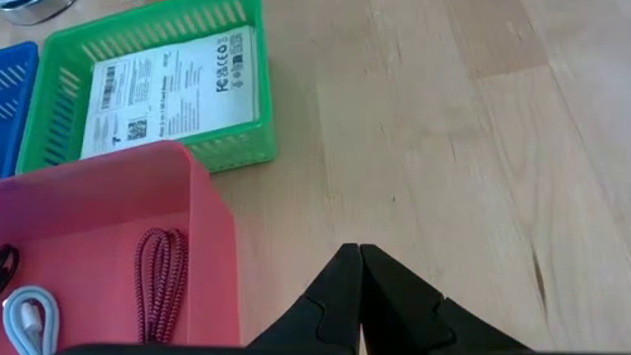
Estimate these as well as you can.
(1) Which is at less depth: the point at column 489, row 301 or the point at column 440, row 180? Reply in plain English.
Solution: Between the point at column 440, row 180 and the point at column 489, row 301, the nearer to the camera turns out to be the point at column 489, row 301.
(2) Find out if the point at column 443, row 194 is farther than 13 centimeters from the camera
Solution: Yes
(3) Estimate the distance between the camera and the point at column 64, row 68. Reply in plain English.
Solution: From the look of it, the point at column 64, row 68 is 27.4 centimeters from the camera.
